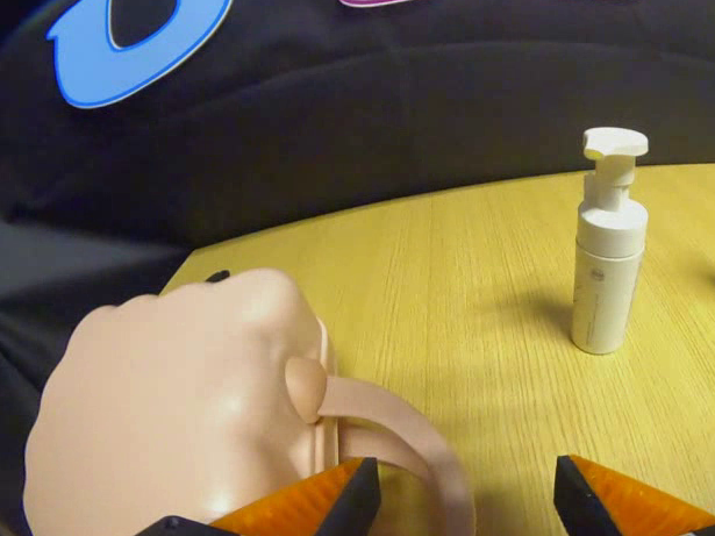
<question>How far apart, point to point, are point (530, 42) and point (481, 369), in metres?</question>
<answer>0.419m</answer>
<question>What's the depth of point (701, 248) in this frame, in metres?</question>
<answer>0.276m</answer>
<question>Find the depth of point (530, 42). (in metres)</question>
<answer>0.340m</answer>
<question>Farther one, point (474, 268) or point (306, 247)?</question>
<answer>point (306, 247)</answer>
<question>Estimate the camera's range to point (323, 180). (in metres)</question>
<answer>0.524m</answer>
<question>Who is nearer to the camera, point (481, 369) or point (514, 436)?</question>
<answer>point (514, 436)</answer>
